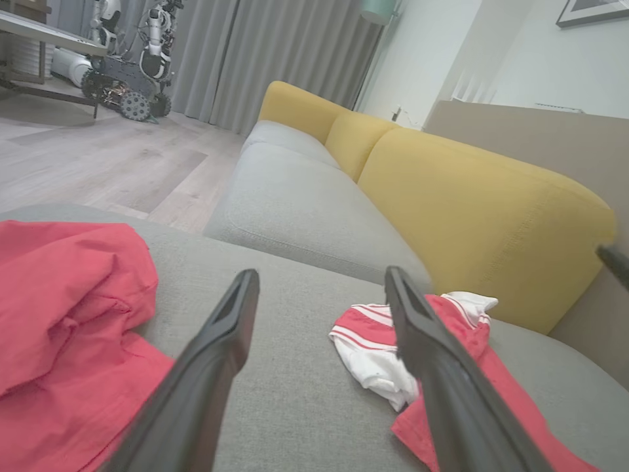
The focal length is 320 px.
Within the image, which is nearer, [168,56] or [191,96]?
[168,56]

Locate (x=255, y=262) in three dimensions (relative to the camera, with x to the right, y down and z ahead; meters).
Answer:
(-0.086, 0.039, 0.471)

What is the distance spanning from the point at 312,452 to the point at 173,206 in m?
1.347

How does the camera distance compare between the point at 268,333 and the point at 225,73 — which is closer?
the point at 268,333

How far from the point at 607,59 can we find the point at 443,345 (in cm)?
171.4

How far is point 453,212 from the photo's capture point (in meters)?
0.887

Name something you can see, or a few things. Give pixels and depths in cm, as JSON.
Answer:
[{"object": "yellow backrest", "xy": [477, 210], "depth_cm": 80.1}]

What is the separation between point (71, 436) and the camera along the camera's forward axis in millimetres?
183

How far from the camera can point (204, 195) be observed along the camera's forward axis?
164.7 cm

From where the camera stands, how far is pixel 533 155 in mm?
1074

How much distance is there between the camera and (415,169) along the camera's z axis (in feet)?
3.868

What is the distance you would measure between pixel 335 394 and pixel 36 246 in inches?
12.15

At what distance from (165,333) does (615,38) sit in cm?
177.9

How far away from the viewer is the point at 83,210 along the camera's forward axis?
0.461 metres

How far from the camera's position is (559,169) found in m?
0.963

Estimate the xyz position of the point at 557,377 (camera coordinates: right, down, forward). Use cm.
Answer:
(38.0, 22.0, 47.1)

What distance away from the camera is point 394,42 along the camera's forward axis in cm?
285.4

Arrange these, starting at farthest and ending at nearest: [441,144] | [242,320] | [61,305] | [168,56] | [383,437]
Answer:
[168,56], [441,144], [383,437], [61,305], [242,320]
